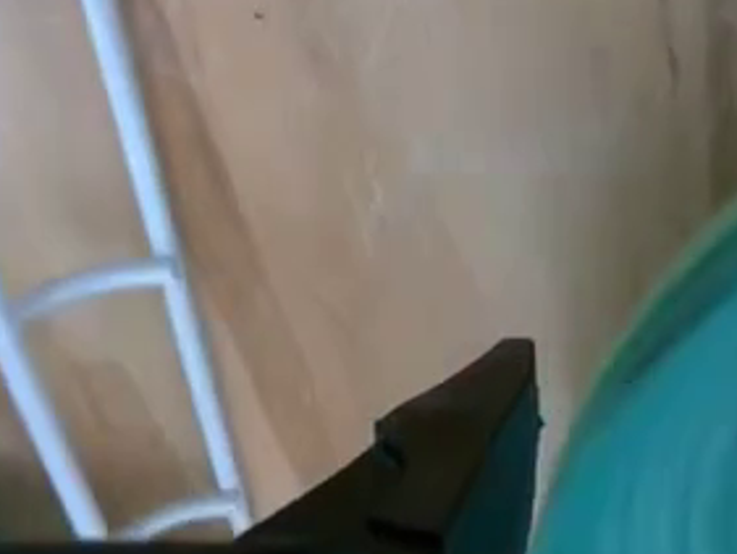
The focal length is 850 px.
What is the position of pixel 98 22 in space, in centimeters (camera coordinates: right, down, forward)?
(-4.5, -4.4, 15.4)

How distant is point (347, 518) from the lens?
0.210 feet

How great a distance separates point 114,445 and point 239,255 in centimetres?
7.3

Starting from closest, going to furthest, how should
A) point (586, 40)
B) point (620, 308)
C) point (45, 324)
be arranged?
point (586, 40) < point (620, 308) < point (45, 324)

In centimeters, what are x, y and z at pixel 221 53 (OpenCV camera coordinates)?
(-2.5, -4.0, 15.6)

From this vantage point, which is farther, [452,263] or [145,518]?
[145,518]

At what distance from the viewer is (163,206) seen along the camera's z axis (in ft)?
0.578

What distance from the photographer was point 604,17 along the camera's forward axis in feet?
0.439

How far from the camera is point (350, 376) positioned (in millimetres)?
194

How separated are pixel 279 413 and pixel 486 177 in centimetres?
8.2

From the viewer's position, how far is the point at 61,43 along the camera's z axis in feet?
0.532

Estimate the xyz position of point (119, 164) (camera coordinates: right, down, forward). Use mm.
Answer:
(-47, -22, 175)

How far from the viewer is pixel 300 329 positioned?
190mm

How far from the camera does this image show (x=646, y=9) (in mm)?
131

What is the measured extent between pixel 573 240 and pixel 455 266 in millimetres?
25

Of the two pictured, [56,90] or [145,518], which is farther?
[145,518]

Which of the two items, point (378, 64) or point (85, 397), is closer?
point (378, 64)

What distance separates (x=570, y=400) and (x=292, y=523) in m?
0.128

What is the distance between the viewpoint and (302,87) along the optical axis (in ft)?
0.510

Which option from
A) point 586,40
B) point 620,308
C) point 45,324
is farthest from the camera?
point 45,324

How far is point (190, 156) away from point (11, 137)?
0.115 feet

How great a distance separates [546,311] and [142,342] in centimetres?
9.1

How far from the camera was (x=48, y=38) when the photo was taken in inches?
6.39
